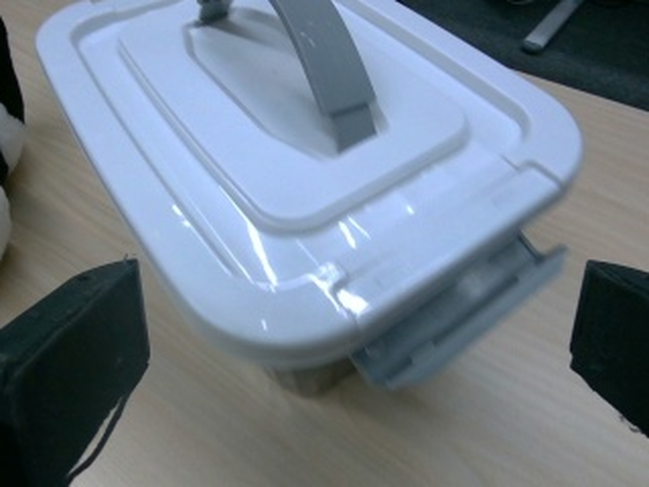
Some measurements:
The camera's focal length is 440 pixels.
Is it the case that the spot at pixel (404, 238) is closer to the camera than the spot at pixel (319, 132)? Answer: yes
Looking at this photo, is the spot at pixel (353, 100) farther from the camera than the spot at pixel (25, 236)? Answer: no
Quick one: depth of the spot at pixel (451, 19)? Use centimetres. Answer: 166.7 cm
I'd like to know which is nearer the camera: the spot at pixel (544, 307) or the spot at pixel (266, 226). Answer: the spot at pixel (266, 226)
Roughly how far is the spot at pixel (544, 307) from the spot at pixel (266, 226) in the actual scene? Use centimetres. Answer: 20.4 cm
